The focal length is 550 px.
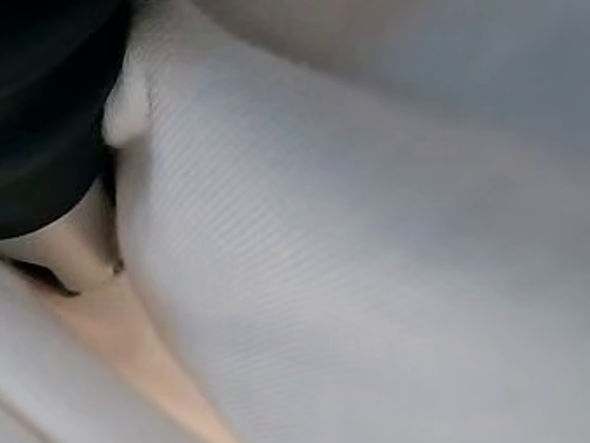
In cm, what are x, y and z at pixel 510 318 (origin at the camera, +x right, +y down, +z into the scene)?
(2.8, 1.3, 8.0)

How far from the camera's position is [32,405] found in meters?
0.07

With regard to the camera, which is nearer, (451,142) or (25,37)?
(25,37)

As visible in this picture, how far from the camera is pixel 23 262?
0.08m

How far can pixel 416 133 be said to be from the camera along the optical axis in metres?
0.08

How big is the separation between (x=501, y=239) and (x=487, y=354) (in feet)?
0.05

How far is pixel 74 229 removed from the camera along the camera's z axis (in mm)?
74

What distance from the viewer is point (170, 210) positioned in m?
0.07

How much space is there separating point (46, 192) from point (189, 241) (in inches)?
0.79

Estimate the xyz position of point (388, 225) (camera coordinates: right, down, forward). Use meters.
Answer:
(0.012, 0.001, 0.076)

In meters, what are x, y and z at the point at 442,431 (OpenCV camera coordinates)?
(0.020, 0.030, 0.085)

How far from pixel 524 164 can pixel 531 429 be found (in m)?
0.04

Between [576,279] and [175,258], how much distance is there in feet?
0.17

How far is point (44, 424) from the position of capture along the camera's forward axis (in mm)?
74

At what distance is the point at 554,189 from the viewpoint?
8.3cm

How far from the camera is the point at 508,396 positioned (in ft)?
0.27

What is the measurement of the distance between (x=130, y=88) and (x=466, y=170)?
0.153 feet

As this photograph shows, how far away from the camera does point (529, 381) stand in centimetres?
8.2
